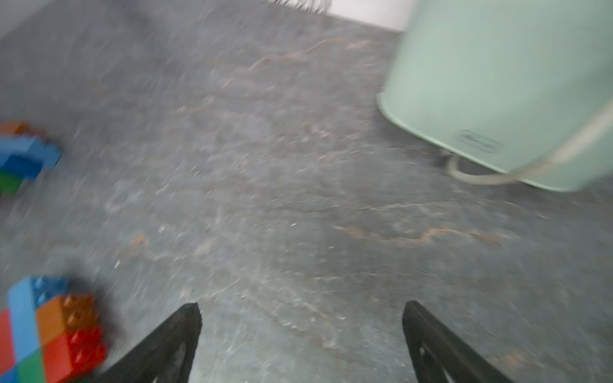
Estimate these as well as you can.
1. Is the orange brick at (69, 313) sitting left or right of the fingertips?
left
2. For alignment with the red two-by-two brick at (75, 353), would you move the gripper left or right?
left
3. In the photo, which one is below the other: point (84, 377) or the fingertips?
point (84, 377)
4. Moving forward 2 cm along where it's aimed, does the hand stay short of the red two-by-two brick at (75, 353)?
yes
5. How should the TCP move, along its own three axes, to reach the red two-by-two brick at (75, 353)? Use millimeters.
left 191 / down 107 / forward 40
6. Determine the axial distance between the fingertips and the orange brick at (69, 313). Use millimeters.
62
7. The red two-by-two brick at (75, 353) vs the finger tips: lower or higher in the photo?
lower
